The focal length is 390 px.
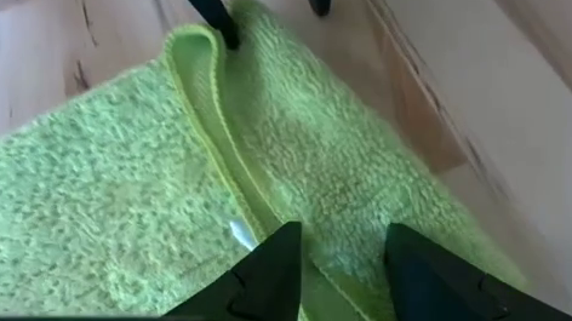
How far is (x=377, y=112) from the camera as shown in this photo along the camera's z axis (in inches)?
4.90

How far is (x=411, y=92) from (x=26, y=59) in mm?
153

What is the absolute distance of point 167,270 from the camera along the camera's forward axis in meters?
0.116

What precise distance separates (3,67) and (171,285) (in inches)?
4.83

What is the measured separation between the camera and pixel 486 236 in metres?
0.100

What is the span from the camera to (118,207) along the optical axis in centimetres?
12.8

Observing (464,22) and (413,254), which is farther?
(464,22)

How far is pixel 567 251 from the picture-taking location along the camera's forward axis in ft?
0.313

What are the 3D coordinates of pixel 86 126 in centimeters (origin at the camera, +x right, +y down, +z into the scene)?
(-7.0, -1.2, 14.4)

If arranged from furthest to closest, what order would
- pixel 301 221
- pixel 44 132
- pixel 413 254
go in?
1. pixel 44 132
2. pixel 301 221
3. pixel 413 254

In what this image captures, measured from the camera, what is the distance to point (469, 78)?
0.123 metres

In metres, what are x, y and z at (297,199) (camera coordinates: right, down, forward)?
(0.004, 0.011, 0.114)

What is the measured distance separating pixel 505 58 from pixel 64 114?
154 millimetres

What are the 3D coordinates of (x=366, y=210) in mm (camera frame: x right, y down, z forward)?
(23, 14, 110)

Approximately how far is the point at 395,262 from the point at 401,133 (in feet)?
0.141

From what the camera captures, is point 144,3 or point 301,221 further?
point 144,3

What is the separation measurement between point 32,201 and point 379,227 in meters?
0.114

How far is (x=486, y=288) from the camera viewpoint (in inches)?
2.58

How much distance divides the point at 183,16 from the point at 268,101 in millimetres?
59

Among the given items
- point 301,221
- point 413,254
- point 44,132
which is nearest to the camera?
point 413,254

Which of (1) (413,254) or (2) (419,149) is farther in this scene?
(2) (419,149)

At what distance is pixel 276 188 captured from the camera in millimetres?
118

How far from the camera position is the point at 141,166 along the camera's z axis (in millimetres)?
133
